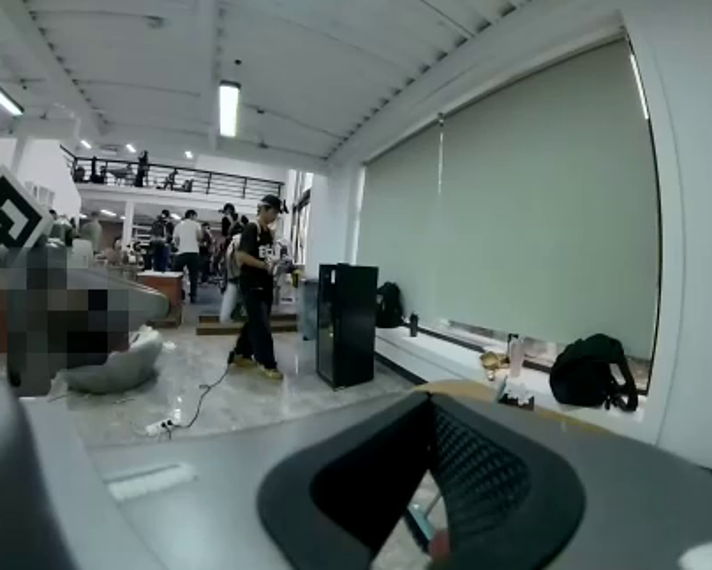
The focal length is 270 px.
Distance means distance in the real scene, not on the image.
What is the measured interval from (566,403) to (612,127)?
5.135ft

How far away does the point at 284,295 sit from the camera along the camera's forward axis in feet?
15.269

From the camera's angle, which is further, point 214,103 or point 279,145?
point 279,145

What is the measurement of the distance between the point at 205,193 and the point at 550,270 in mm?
6533

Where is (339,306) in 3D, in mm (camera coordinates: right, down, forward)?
(-137, 170, 2182)

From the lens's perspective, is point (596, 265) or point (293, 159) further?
point (293, 159)

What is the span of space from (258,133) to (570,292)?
4326mm

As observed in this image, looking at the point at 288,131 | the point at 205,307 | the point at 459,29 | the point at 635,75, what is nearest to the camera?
the point at 635,75

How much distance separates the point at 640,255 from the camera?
2.740ft

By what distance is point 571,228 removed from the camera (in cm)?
118.4

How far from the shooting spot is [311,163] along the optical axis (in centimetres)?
454.3

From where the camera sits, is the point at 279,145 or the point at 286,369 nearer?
the point at 286,369

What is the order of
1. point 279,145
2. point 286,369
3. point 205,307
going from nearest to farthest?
point 286,369, point 279,145, point 205,307

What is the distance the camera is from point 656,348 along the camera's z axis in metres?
0.647

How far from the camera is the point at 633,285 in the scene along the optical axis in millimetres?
875

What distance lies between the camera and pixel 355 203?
151.03 inches

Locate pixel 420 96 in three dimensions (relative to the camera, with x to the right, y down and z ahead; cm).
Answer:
(52.7, -180.8, 214.1)

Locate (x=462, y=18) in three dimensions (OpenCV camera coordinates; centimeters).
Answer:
(64.6, -196.7, 130.5)

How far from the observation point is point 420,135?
100.27 inches

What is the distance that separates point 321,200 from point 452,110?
322.2 centimetres

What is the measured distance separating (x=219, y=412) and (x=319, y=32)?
296.9cm

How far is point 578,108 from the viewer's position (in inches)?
41.11

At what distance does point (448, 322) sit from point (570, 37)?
2.361 meters
